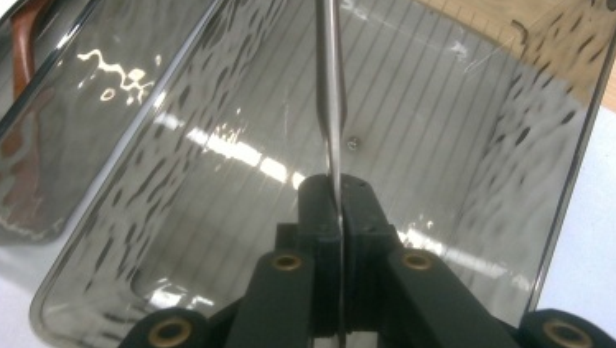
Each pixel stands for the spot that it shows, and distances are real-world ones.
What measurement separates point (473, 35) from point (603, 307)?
183 mm

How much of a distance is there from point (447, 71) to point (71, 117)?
206mm

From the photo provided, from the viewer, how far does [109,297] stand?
0.501 feet

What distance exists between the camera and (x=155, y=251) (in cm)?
18.7

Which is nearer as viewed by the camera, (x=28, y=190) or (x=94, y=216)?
(x=94, y=216)

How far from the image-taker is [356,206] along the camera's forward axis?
88mm

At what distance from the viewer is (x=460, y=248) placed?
0.646 ft

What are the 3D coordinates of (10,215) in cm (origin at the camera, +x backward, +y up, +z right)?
(-14.0, -1.7, -12.0)

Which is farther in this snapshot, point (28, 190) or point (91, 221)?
point (28, 190)

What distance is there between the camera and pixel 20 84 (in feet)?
0.599

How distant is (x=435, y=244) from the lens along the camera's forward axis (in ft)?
0.675

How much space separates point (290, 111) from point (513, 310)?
0.145 meters

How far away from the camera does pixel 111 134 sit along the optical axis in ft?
0.592

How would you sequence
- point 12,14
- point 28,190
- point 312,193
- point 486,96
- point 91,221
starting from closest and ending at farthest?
point 312,193
point 91,221
point 28,190
point 12,14
point 486,96

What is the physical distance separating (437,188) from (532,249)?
7.3 cm

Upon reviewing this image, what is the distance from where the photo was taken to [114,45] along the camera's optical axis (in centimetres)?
15.0

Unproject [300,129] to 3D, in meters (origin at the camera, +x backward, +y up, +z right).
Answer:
(-0.209, 0.026, -0.004)
